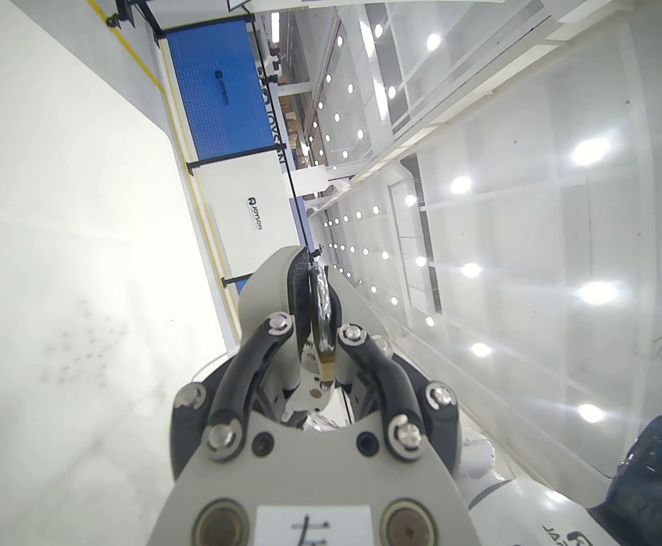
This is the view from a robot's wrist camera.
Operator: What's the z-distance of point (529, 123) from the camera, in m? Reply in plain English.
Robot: Along the camera's viewing axis, point (529, 123) is 3.048 meters out.
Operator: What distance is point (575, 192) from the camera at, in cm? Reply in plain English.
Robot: Along the camera's viewing axis, point (575, 192) is 279.5 centimeters out.
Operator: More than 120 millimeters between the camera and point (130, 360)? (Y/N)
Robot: Y
